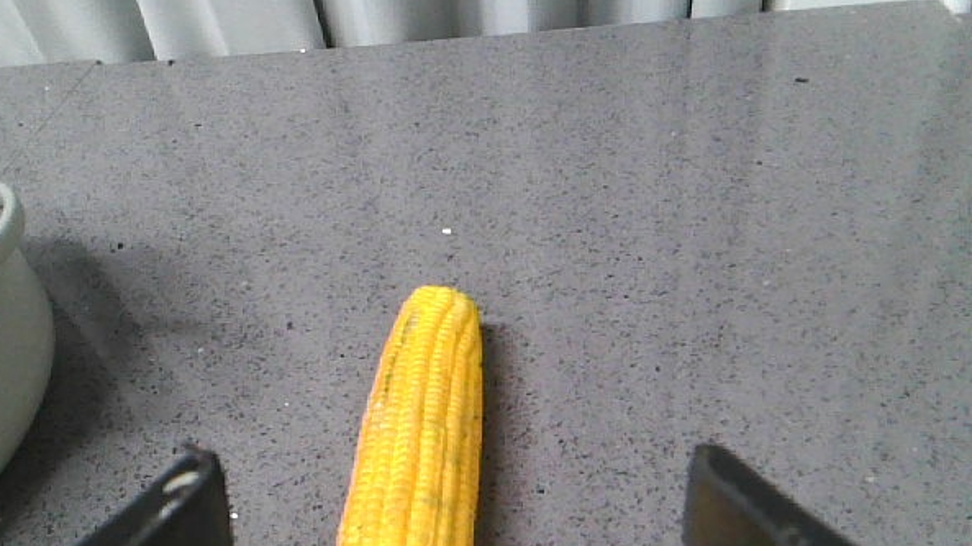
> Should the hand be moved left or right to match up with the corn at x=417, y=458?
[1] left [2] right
1
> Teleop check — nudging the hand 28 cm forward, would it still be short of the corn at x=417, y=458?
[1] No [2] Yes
1
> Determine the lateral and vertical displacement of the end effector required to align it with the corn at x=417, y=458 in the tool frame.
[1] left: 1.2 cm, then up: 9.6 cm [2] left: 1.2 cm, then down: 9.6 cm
2
